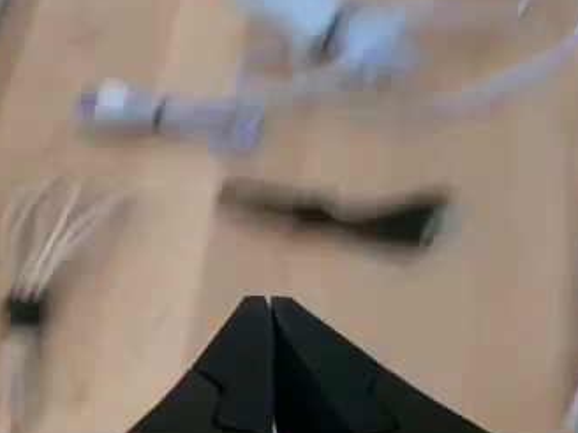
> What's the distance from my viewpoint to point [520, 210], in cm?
31.7cm
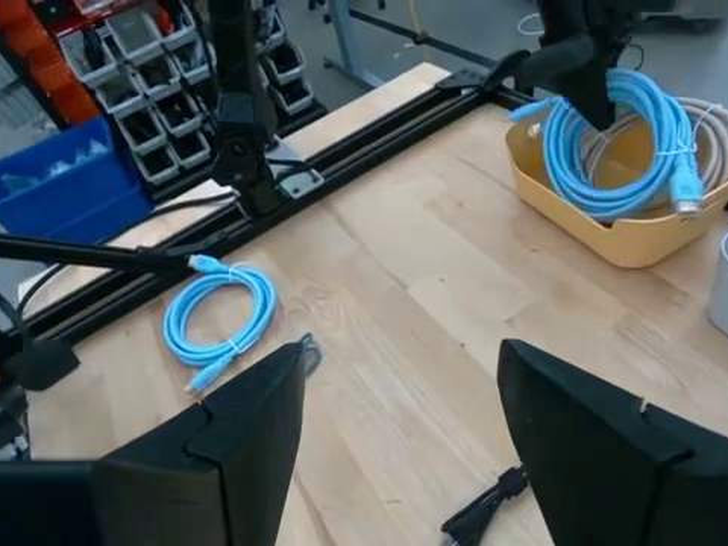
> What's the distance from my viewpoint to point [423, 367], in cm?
45.8cm
